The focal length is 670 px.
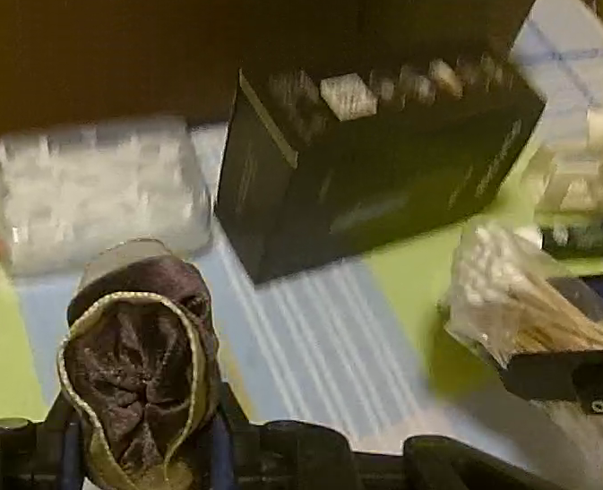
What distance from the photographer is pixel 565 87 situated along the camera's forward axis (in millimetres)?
413

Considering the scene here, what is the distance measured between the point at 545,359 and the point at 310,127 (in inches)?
4.24

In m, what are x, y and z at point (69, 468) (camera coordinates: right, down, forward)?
(-0.037, 0.037, 0.100)

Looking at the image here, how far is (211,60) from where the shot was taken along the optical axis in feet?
0.912

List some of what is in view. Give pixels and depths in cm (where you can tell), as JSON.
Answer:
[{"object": "black carton", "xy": [373, 178], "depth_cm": 24.4}, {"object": "big brown box", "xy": [184, 19], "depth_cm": 25.2}, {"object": "dark pouch", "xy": [138, 378], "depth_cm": 11.7}, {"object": "clear tub", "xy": [102, 189]}]

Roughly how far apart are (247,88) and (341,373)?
0.114 meters

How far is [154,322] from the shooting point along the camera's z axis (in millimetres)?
120

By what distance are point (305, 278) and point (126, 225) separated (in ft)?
0.255

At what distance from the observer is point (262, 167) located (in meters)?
0.233

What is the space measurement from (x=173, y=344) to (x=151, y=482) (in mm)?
27

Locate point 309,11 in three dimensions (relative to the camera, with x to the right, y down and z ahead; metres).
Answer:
(0.006, -0.100, 0.277)

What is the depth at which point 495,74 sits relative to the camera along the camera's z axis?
0.875 feet

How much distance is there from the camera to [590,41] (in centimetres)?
45.7

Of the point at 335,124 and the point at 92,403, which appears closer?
the point at 92,403

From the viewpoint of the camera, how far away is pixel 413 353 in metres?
0.274

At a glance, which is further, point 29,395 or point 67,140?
point 67,140

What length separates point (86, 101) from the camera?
26.6 centimetres

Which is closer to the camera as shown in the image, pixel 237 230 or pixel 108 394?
pixel 108 394
